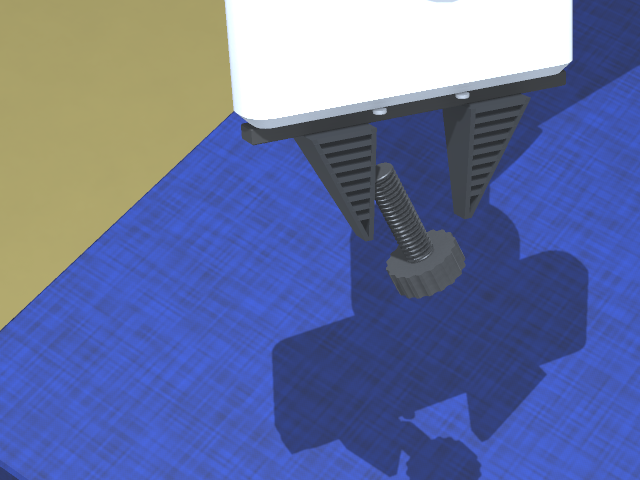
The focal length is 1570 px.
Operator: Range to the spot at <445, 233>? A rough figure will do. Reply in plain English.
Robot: The spot at <445, 233> appears at a camera distance of 60 cm.
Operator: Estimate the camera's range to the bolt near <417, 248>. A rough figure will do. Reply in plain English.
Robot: From the viewpoint of this photo, the bolt near <417, 248> is 59 cm away.
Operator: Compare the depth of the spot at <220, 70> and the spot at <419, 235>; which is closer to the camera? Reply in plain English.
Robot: Checking the spot at <220, 70> against the spot at <419, 235>, the one with less depth is the spot at <419, 235>.
